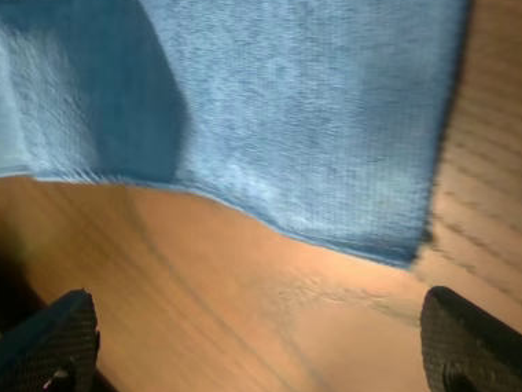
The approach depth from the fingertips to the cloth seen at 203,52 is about 84 millimeters.
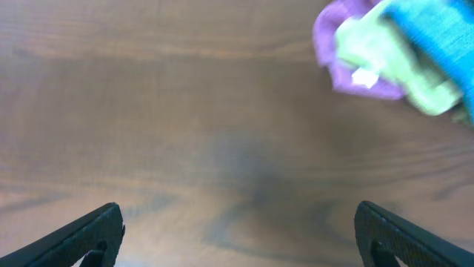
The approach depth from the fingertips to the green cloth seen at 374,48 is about 200 millimeters.
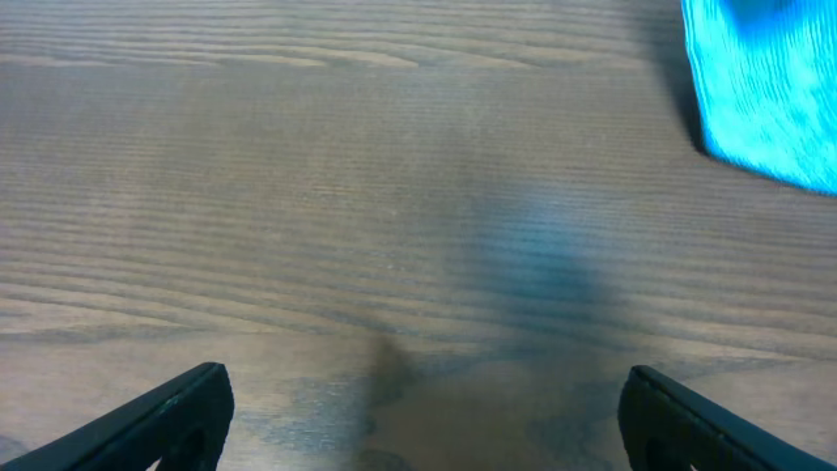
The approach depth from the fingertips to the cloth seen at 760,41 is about 147 millimeters.
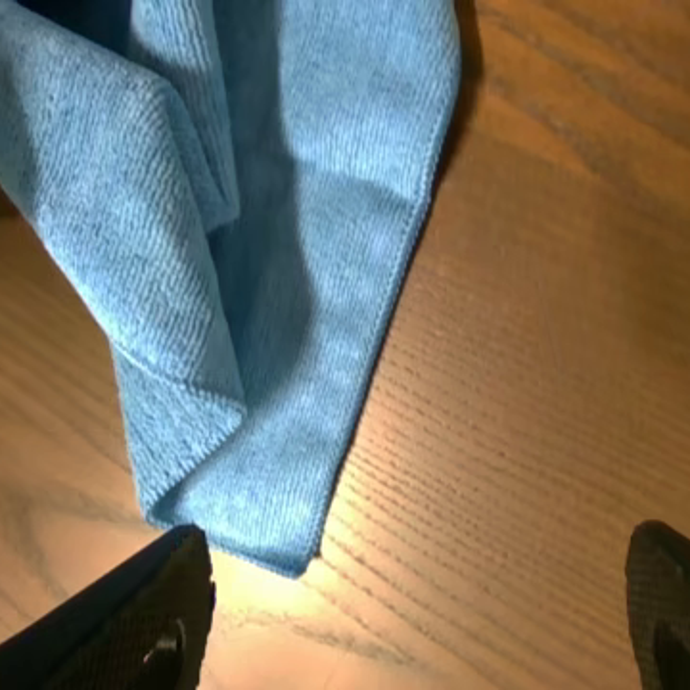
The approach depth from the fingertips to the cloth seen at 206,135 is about 134 millimeters.
